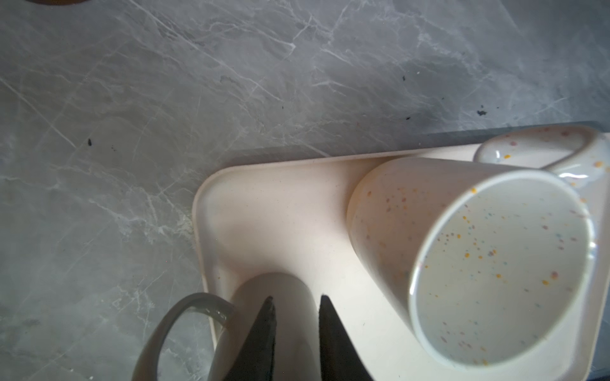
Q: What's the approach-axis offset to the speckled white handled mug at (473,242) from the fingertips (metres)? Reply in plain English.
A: Depth-wise, along the approach, the speckled white handled mug at (473,242) lies in front of the fingers by 0.050 metres.
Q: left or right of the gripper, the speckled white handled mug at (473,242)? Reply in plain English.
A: To reach the speckled white handled mug at (473,242), the hand has to go right.
